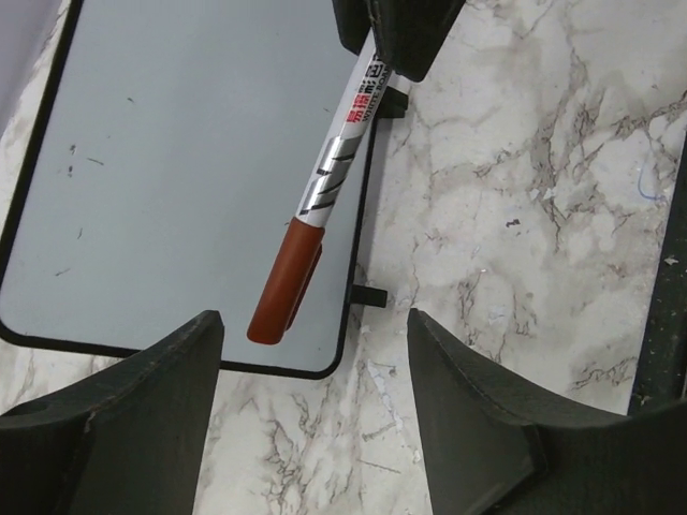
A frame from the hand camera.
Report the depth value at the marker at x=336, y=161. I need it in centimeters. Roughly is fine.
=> around 13cm
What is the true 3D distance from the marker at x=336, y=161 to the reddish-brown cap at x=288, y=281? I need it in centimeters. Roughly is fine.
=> around 4cm
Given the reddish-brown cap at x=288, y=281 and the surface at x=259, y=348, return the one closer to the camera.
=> the reddish-brown cap at x=288, y=281
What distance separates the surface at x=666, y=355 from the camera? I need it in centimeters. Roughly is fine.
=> around 28cm
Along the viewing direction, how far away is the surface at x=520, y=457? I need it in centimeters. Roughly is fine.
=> around 6cm
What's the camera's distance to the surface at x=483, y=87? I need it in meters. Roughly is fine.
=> around 0.37m
